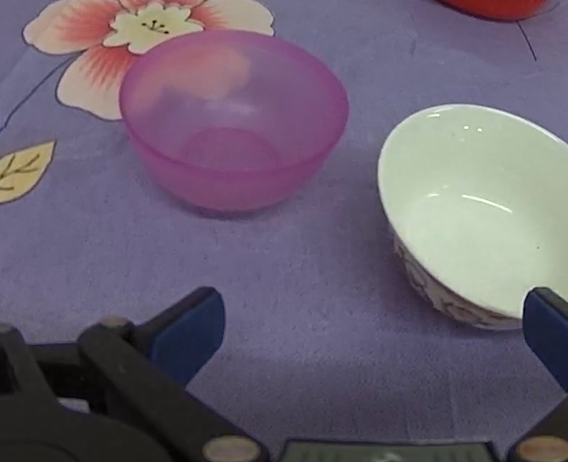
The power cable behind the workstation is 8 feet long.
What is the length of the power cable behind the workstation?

8 feet

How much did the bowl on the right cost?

I can't tell its price from the photo.

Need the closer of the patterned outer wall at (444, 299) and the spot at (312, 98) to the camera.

The patterned outer wall at (444, 299)

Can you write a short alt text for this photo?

Two bowls rest on a purple floral cloth in front of a dark gripper.

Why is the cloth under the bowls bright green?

It isn't green; it's purple.

